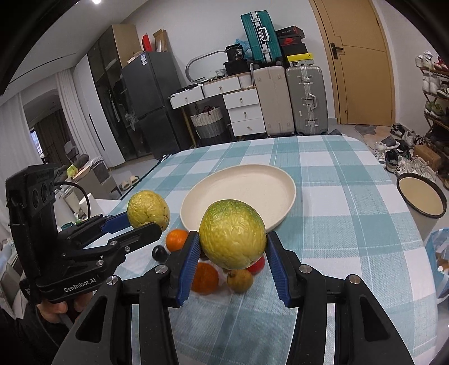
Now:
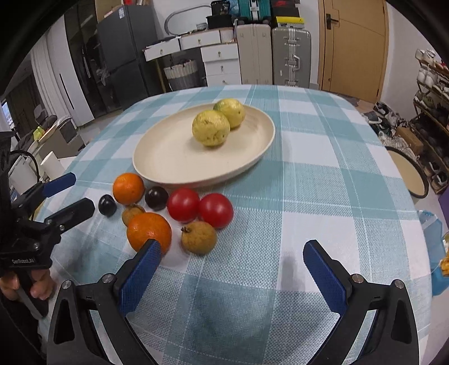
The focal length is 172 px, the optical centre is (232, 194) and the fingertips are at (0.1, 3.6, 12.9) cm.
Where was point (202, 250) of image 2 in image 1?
[242, 289]
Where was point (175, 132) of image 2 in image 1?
[214, 190]
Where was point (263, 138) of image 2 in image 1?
[287, 199]
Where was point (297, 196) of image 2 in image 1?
[314, 245]
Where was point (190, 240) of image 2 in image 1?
[234, 282]
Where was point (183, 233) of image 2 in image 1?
[228, 278]
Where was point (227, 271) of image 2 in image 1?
[260, 303]
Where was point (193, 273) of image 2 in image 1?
[234, 305]
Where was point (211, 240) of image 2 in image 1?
[249, 282]
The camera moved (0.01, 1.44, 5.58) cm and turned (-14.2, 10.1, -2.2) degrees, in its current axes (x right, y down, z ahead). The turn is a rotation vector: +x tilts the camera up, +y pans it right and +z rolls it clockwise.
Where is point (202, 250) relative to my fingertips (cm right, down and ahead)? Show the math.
In image 1: (242, 289)
Lens distortion: too large to triangulate
Depth ≈ 12.6 cm
Right of the camera ≈ -2.3 cm
Down from the camera ≈ 4.3 cm
From the fingertips = (right, down, depth) - fingertips = (-2.3, 4.3, 12.6) - (0.1, 3.6, 12.9) = (-2.4, 0.7, -0.3) cm
Between the fingers? maybe
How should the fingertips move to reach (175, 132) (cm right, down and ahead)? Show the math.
In image 1: (214, 190)
Lens distortion: too large to triangulate
Depth ≈ 26.7 cm
Right of the camera ≈ -9.7 cm
Down from the camera ≈ -10.5 cm
From the fingertips = (right, down, depth) - fingertips = (-9.7, -10.5, 26.7) - (0.1, 3.6, 12.9) = (-9.8, -14.1, 13.8) cm
Between the fingers? no
